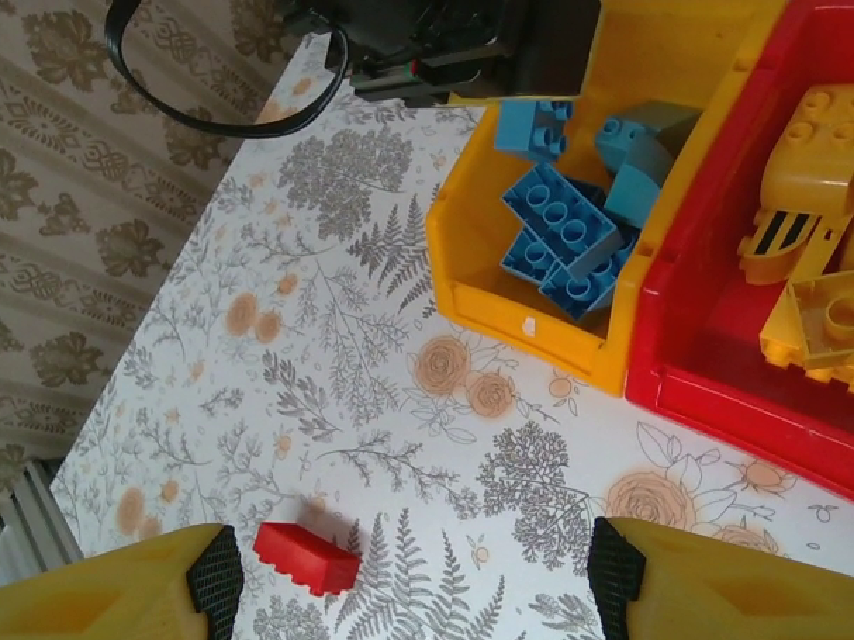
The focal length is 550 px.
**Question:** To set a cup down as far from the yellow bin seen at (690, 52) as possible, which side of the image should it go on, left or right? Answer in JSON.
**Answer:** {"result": "left"}

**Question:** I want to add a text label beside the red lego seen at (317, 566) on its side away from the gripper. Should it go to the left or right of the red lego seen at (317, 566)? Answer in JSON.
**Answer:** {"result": "left"}

